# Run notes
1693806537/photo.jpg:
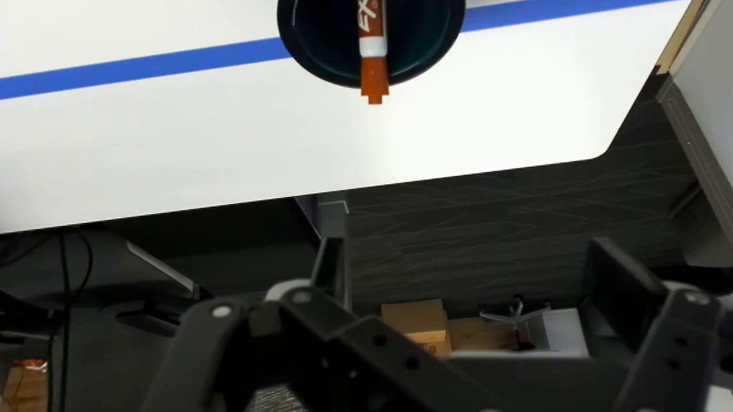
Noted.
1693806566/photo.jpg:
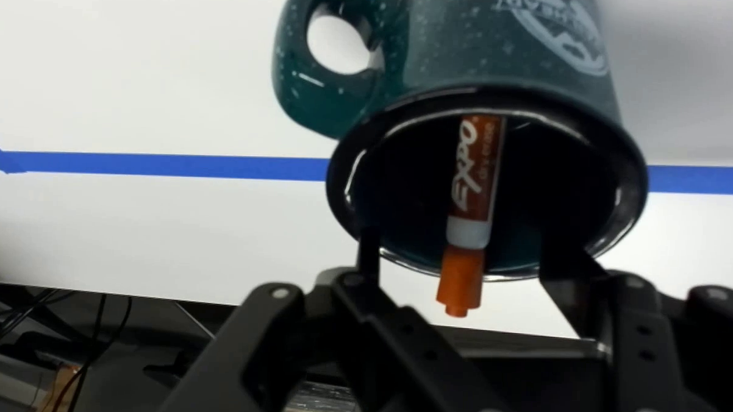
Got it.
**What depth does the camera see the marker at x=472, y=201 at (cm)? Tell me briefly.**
Roughly 16 cm.

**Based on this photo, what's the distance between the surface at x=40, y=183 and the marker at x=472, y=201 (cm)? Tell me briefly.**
Estimated: 38 cm.

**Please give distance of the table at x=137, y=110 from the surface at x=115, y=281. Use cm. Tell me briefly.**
About 33 cm.

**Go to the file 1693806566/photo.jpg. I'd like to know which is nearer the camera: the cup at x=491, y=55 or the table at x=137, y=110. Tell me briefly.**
I'd say the cup.

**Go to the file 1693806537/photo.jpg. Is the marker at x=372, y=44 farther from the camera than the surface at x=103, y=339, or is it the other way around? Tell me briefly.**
That's the surface at x=103, y=339.

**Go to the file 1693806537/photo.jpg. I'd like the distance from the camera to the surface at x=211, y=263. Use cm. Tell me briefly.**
Roughly 120 cm.

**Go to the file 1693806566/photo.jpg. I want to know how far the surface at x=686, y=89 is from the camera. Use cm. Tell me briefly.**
That's 20 cm.

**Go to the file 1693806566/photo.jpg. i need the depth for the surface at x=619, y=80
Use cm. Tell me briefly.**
Somewhere near 20 cm.

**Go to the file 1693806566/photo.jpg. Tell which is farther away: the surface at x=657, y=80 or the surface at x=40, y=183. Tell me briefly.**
The surface at x=40, y=183 is further away.

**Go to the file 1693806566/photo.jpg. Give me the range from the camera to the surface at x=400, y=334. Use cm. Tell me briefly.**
I'd say 9 cm.

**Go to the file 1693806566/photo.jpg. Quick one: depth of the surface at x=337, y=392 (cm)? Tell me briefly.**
380 cm or so.

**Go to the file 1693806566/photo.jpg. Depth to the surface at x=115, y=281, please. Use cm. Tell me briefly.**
About 53 cm from the camera.

